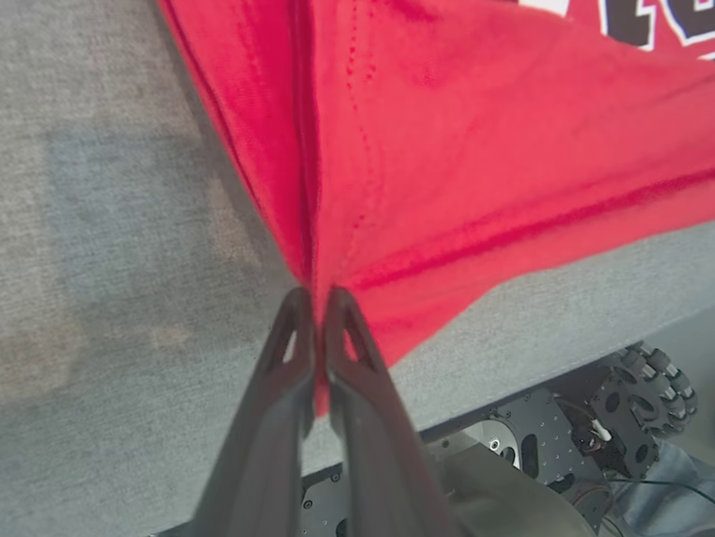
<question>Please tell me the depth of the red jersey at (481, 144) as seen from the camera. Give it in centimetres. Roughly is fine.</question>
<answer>14 centimetres</answer>
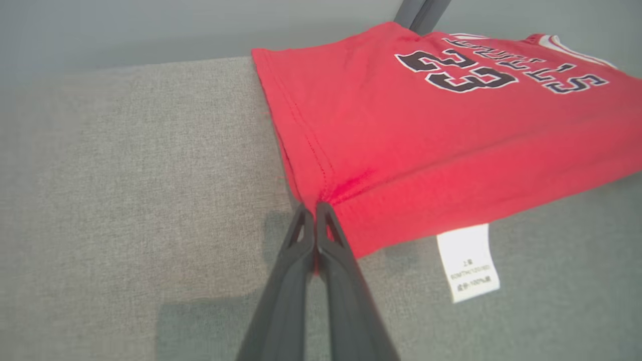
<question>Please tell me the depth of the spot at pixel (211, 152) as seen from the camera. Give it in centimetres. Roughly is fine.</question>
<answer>19 centimetres</answer>
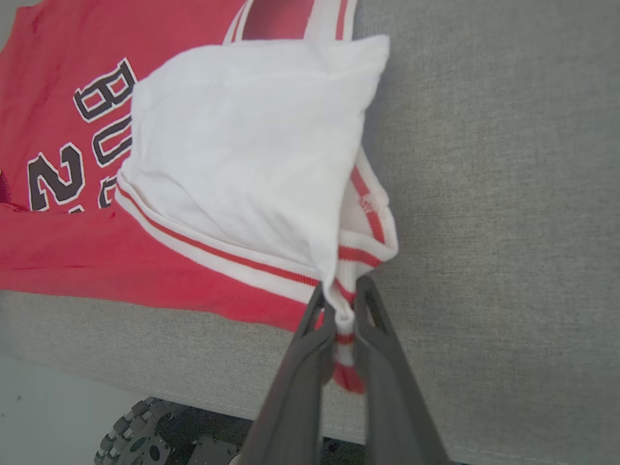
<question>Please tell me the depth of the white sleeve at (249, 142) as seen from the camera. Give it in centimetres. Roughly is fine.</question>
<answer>13 centimetres</answer>
